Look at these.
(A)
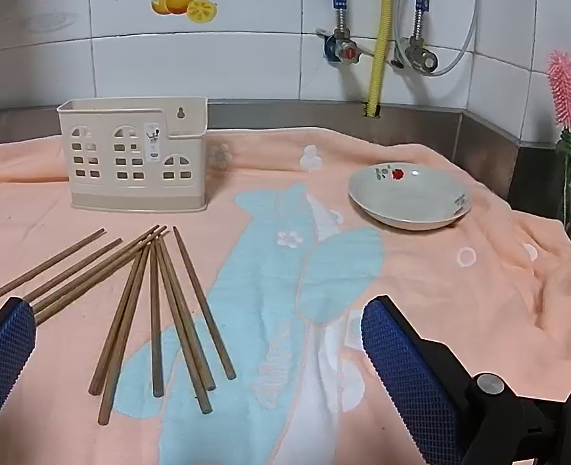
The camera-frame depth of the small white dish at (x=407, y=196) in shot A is 601 mm.
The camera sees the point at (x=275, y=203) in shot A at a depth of 579 mm.
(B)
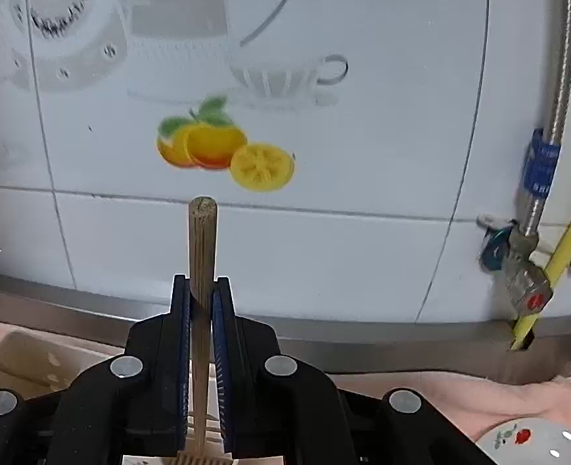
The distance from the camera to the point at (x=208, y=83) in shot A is 599 mm.
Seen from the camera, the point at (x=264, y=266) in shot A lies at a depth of 449 mm.
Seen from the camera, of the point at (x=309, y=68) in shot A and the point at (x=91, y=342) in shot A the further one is the point at (x=309, y=68) in shot A.
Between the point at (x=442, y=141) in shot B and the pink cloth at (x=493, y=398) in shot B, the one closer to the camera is the point at (x=442, y=141) in shot B.
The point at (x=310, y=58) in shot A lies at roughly 604 mm from the camera.
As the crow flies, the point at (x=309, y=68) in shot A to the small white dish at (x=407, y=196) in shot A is 252 mm.
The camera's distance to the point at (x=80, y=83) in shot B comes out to 253 mm.
